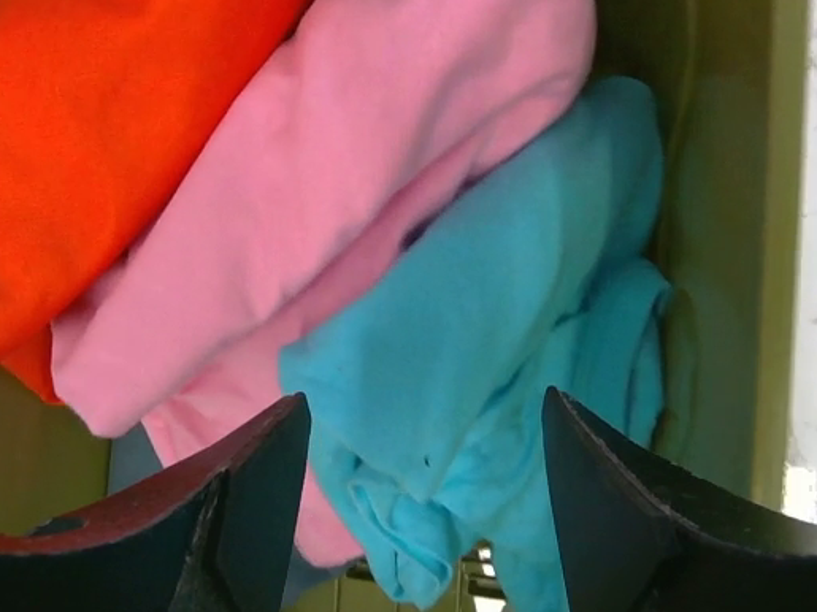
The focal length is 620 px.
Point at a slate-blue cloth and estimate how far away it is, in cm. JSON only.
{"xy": [527, 290], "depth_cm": 20.6}
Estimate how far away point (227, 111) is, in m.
0.206
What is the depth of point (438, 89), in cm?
18.2
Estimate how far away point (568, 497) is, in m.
0.123
